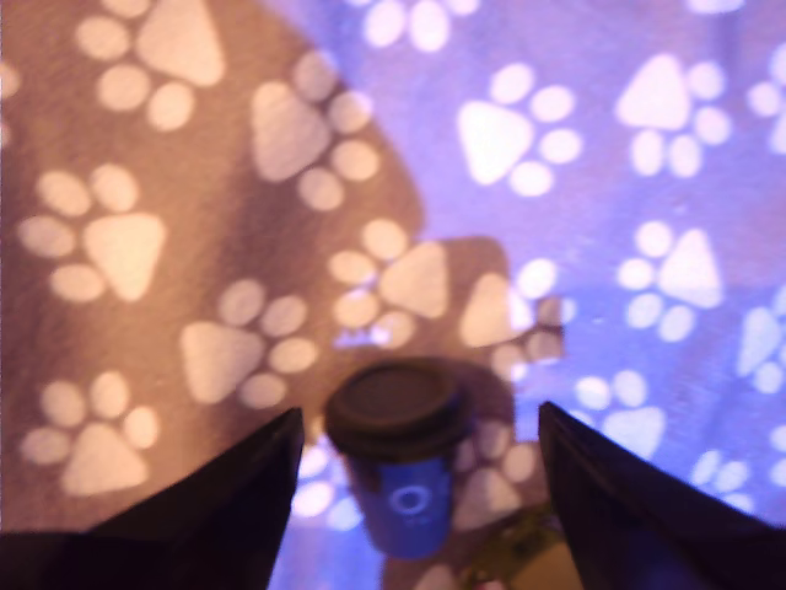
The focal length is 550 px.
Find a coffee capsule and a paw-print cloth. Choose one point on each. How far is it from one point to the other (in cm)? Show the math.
Coffee capsule: pixel (397, 462), depth ≈ 12.0 cm
Paw-print cloth: pixel (591, 184), depth ≈ 15.0 cm
Offset in the image plane ≈ 8.5 cm
Depth offset = 15.0 − 12.0 = 3.0 cm
Distance = √(offset in the image plane² + depth offset²) = √(8.5² + 3.0²) = 9.0 cm
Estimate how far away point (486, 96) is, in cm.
14.2
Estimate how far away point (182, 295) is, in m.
0.136
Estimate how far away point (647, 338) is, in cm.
16.0
